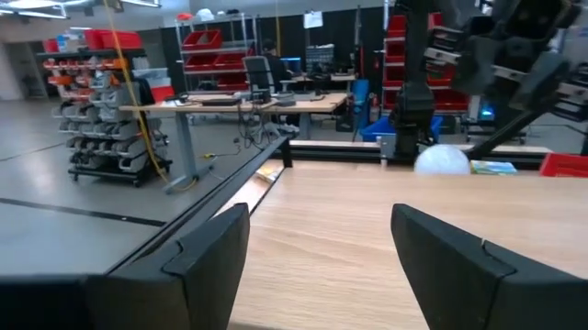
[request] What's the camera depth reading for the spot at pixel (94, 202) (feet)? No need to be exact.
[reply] 8 ft.
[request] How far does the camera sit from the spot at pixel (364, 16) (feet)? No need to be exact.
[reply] 14 ft.
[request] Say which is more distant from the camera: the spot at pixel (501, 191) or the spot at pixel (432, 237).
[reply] The spot at pixel (501, 191).
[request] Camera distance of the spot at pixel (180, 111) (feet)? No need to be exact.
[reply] 7 ft.
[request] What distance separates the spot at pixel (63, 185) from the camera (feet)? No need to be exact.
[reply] 10 ft.
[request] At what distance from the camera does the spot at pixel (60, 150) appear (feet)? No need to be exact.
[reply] 13 ft.
